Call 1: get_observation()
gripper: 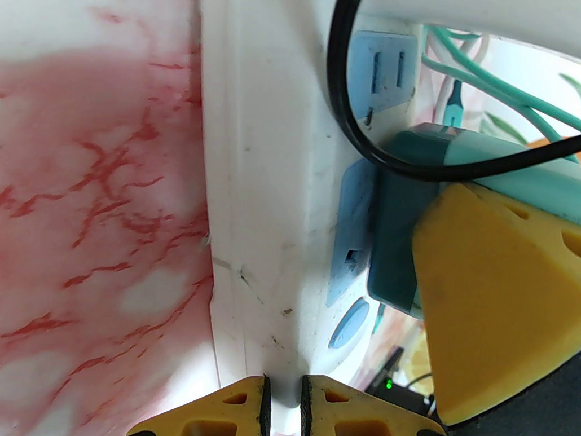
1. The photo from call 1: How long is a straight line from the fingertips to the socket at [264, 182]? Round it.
Approximately 5 centimeters.
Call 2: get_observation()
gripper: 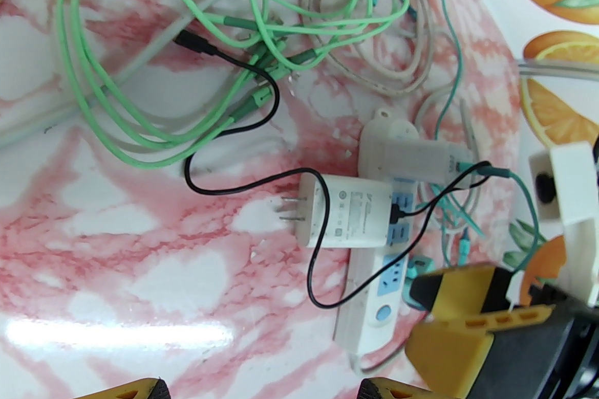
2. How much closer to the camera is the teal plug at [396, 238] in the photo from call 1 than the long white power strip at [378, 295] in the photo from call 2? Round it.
18 centimeters.
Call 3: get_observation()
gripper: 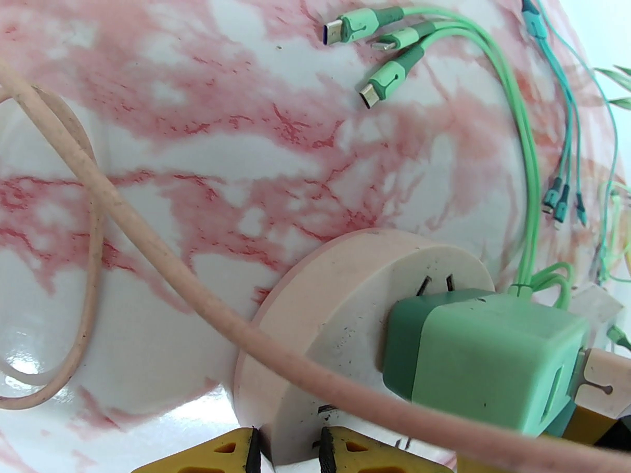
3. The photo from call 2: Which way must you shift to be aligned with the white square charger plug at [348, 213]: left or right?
Right.
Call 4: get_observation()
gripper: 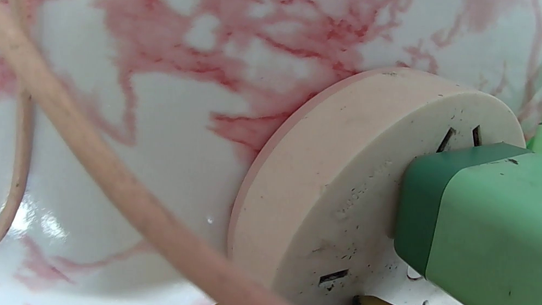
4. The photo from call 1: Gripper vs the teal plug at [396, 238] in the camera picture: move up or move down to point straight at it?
Up.
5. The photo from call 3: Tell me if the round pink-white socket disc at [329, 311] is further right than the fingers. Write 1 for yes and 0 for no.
1
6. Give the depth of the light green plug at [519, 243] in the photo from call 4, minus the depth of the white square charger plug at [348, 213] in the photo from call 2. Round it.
-15 centimeters.
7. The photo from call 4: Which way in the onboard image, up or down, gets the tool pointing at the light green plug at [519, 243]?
Up.
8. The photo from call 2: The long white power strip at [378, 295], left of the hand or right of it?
Right.
